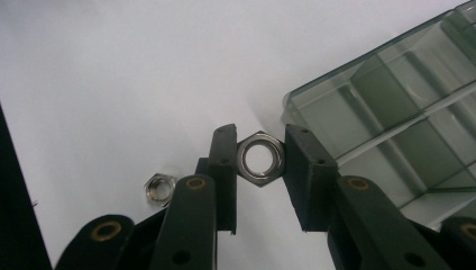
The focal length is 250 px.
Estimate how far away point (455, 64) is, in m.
0.19
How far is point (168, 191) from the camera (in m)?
0.17
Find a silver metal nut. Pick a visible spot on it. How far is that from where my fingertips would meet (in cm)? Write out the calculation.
Where the fingertips would meet: pixel (256, 149), depth ≈ 11.2 cm
Silver metal nut: pixel (159, 187), depth ≈ 17.0 cm
Ahead = object depth − fingertip depth = 17.0 − 11.2 = 5.8 cm
Right of the fingertips ≈ -6.3 cm
Down from the fingertips ≈ 3.0 cm
Total distance = √(ahead² + right² + down²) = √(5.8² + (-6.3)² + 3.0²) = 9.1 cm
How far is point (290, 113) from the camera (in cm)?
14.7
